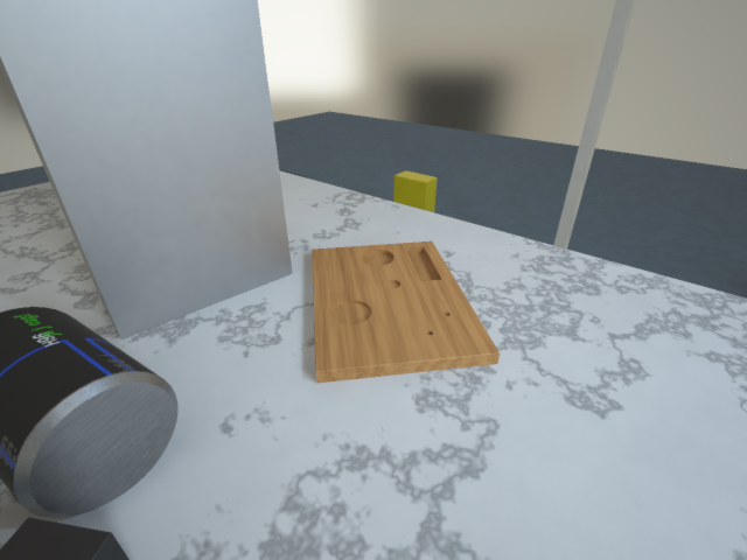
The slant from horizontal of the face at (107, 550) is 89 degrees.
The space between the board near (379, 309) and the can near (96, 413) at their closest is 3.4 inches.
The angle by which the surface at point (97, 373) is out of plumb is 74 degrees.
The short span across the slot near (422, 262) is 0.8 inches.
